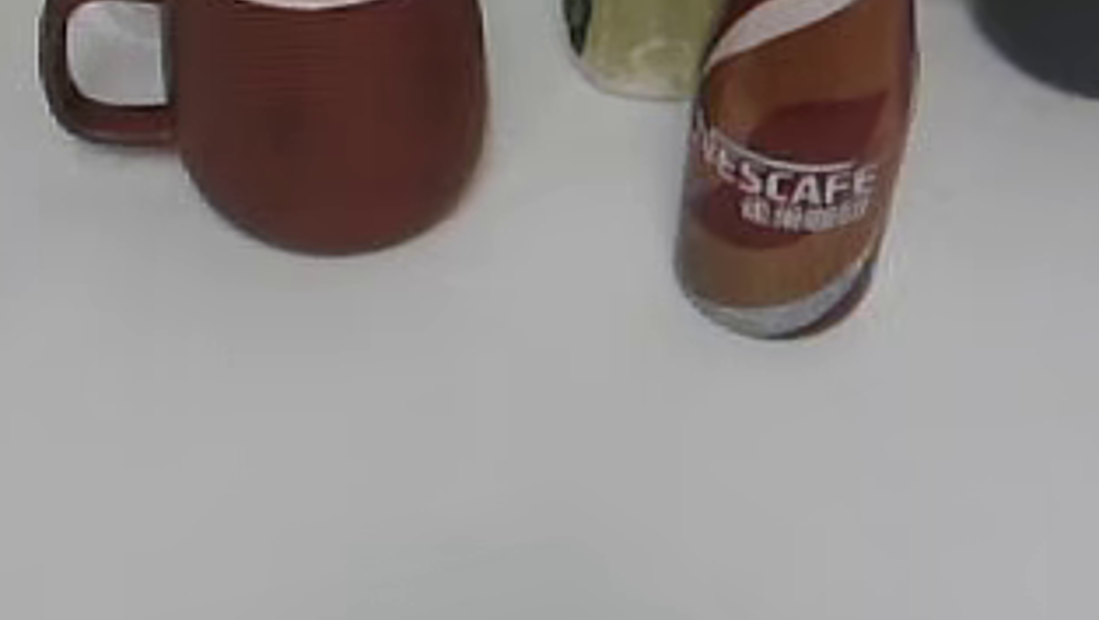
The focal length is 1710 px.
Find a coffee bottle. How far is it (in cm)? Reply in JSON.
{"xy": [806, 106], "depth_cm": 41.9}
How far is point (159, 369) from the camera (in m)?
0.465
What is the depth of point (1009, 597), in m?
0.429
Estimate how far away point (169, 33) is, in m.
0.442
